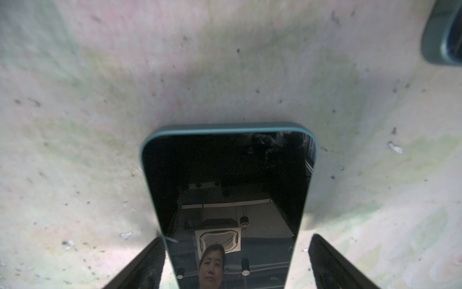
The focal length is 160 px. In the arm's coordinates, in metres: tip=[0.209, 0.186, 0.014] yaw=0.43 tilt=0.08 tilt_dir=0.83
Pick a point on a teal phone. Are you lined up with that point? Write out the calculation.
Teal phone: pixel (230, 180)
Where the gripper would land: (234, 242)
Gap right in the image ~ -0.003 m
Gap up in the image ~ 0.042 m
Image right, in the arm's axes = (cos(yaw), sin(yaw)) = (cos(0.43), sin(0.43)) = (0.909, 0.417)
Image up, in the arm's axes = (-sin(yaw), cos(yaw)) = (-0.417, 0.909)
Move = gap right * image right + gap up * image up = -0.003 * (0.909, 0.417) + 0.042 * (-0.417, 0.909) = (-0.020, 0.037) m
New position = tip + move = (0.209, 0.186) + (-0.020, 0.037) = (0.189, 0.223) m
Length of the move = sqrt((-0.020)**2 + 0.037**2) = 0.042 m
Lined up (within 0.02 m)? 0.042 >= 0.02, so no
